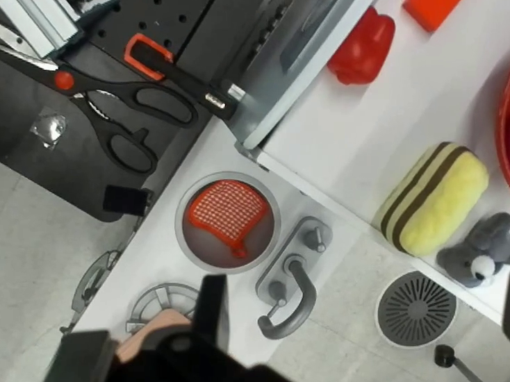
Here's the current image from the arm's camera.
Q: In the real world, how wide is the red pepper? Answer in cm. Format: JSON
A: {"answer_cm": 3.2}
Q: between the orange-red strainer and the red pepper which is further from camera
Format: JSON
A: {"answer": "orange-red strainer"}
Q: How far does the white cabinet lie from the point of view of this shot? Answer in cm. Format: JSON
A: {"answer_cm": 39.0}
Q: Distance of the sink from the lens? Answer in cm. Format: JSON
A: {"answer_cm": 81.4}
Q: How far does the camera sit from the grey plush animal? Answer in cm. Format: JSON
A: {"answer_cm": 39.8}
